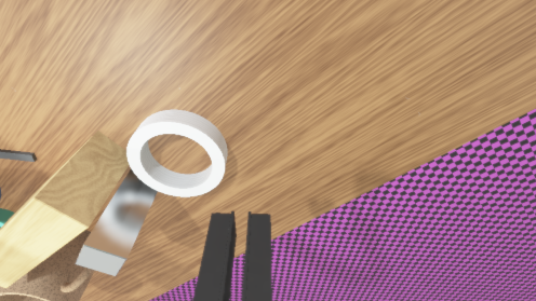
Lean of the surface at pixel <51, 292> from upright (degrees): 1
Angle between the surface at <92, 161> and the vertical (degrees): 0
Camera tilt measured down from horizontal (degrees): 52
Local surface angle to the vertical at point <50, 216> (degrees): 90
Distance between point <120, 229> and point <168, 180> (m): 0.068
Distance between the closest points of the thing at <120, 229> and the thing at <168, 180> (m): 0.007
